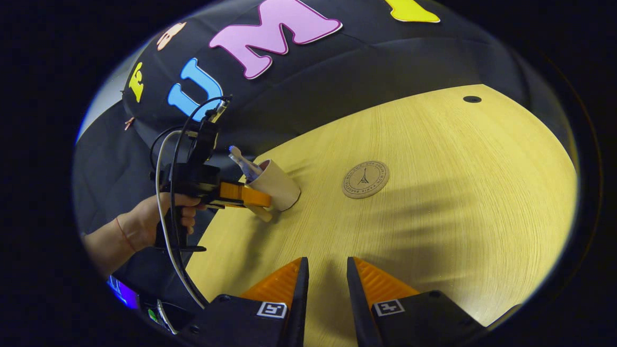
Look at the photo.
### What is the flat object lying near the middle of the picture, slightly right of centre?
It is a round brown coaster with a dark design on it.

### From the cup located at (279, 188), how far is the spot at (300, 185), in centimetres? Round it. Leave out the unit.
8

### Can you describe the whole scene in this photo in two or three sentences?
A fisheye view shows a yellow wood-grain table with a round coaster and a pale cup holding a slender item or two. A hand on the left holds a black gripper with orange fingers at the cup, while another pair of orange and black fingers shows at the bottom. Behind the table is dark cloth with large colourful letters on it.

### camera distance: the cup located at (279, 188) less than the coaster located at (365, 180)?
No.

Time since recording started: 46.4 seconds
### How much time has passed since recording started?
46.4 seconds have passed since recording started.

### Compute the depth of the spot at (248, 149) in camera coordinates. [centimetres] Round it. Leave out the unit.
82

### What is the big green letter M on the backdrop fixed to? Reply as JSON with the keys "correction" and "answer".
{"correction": "The big letter M is pink or light purple, not green.", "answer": "It is on dark cloth."}

